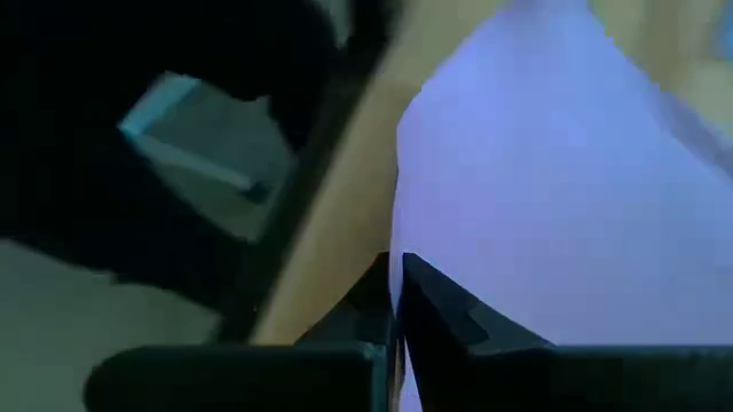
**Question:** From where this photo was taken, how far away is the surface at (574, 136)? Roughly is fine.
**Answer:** 193 mm

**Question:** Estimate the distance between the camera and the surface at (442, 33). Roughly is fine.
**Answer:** 222 mm

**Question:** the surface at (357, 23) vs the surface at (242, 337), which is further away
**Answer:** the surface at (357, 23)

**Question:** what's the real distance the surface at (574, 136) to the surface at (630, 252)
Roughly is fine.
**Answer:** 65 mm

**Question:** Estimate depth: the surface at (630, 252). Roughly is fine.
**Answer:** 185 mm

